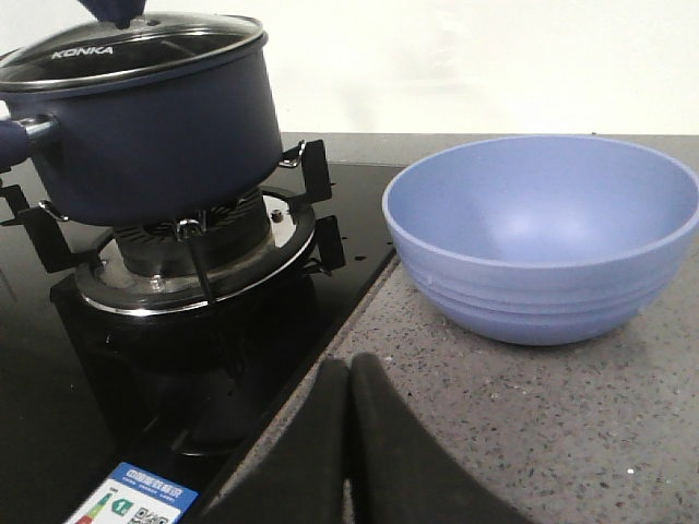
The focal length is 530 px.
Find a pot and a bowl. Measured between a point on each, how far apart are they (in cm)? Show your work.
Pot: pixel (144, 122), depth ≈ 29.0 cm
Bowl: pixel (540, 240), depth ≈ 33.0 cm
Offset across the image ≈ 23.6 cm
Depth offset = 33.0 - 29.0 = 4.0 cm
Straight-line distance = √(offset across the image² + depth offset²) = √(23.6² + 4.0²) = 23.9 cm
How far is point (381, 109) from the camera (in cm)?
59.0
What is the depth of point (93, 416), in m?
0.271
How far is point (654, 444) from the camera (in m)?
0.216
